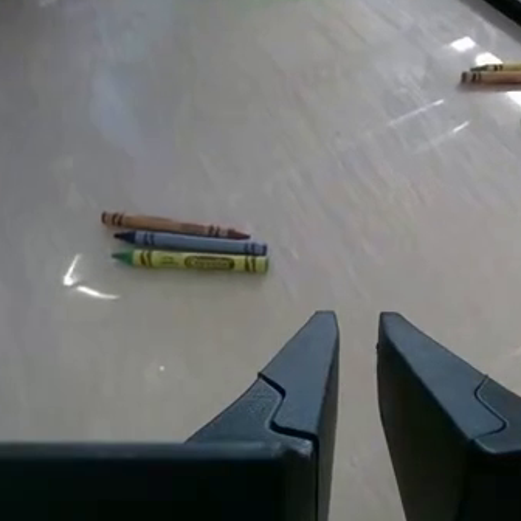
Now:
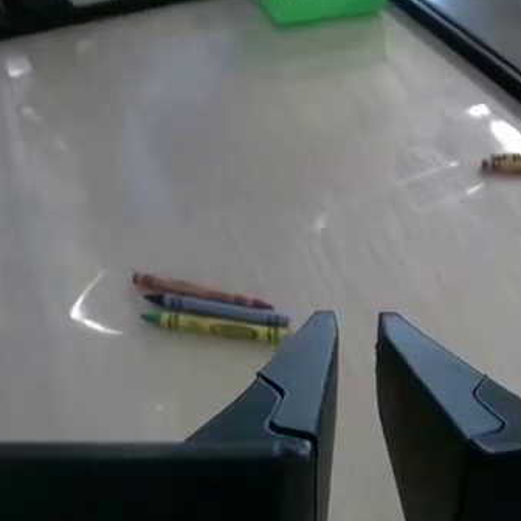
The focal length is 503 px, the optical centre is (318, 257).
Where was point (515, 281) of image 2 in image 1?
[500, 194]
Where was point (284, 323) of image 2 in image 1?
[262, 252]
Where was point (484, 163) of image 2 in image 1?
[464, 76]
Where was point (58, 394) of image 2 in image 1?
[35, 338]
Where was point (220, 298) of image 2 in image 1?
[195, 231]
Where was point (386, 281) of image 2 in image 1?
[367, 203]
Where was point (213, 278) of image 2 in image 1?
[186, 213]
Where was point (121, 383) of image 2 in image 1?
[99, 323]
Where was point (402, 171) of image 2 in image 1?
[379, 91]
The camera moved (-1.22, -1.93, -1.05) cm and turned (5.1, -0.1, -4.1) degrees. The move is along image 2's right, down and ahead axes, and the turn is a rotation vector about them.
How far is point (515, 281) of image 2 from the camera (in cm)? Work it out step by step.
Match in image 1: (500, 194)
Lens distortion: small
Corrected for the turn = (500, 194) rotated by (-5.1, 0.1, 4.1) degrees = (502, 252)
Shift in y = 252 - 281 = -29 px
Pixels from centre = 252 - 257 = -5 px
Depth = (focal length * move down - pixels from centre * move ahead) / shift = (503 * (-1.93) - (-5) * (-1.05)) / (-29) = (-970.79 - 5.25) / (-29) = -976.04 / (-29) = 33.7 cm
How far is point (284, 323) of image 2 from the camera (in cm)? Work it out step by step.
Match in image 1: (262, 252)
Lens distortion: small
Corrected for the turn = (262, 252) rotated by (-5.1, 0.1, 4.1) degrees = (262, 293)
Shift in y = 293 - 323 = -30 px
Pixels from centre = 293 - 257 = 36 px
Depth = (focal length * move down - pixels from centre * move ahead) / shift = (503 * (-1.93) - 36 * (-1.05)) / (-30) = (-970.79 - (-37.8)) / (-30) = -932.99 / (-30) = 31.1 cm
